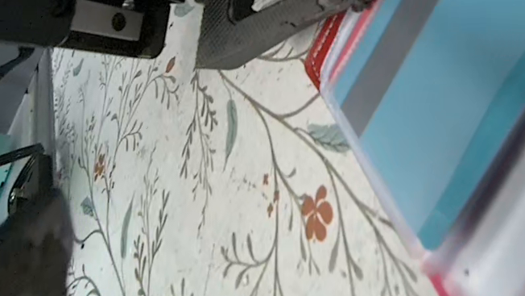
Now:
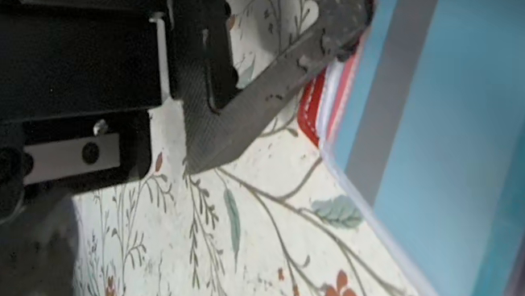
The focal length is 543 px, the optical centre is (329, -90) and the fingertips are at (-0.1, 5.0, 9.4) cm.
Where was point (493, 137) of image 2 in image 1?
[473, 96]
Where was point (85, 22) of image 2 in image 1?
out of view
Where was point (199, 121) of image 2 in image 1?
[215, 25]
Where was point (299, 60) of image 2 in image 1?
out of view
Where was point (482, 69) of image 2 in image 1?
[475, 41]
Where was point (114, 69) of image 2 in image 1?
out of view
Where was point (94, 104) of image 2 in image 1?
out of view
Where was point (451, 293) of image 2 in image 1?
[413, 219]
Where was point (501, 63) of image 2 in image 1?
[492, 38]
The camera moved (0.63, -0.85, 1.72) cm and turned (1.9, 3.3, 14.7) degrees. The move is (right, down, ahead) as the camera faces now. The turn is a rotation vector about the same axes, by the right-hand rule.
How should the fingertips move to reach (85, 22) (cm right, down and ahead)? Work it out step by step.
In image 1: out of view, so can't triangulate
Estimated depth ≈ 15.8 cm
Right of the camera ≈ -7.1 cm
Down from the camera ≈ 3.0 cm
From the fingertips = (right, down, depth) − fingertips = (-7.1, 3.0, 15.8) − (-0.1, 5.0, 9.4) = (-7.0, -2.0, 6.4) cm
Between the fingers? no
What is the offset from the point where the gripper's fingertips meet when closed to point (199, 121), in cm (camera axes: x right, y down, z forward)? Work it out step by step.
In image 1: (215, 25)
Lens distortion: small, but non-square pixels can throw off triangulation
Estimated depth ≈ 16.7 cm
Right of the camera ≈ -4.0 cm
Down from the camera ≈ 6.1 cm
From the fingertips = (right, down, depth) − fingertips = (-4.0, 6.1, 16.7) − (-0.1, 5.0, 9.4) = (-3.9, 1.1, 7.3) cm
Between the fingers? no
